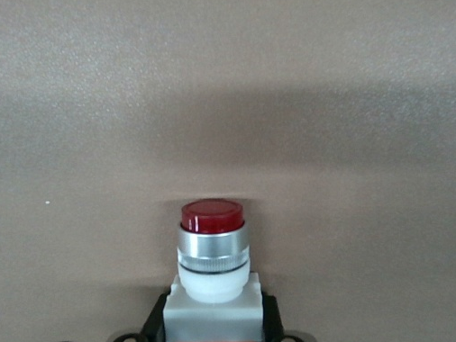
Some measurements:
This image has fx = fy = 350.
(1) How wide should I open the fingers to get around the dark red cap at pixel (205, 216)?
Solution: 23 millimetres
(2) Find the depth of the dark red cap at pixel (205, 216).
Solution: 128 millimetres
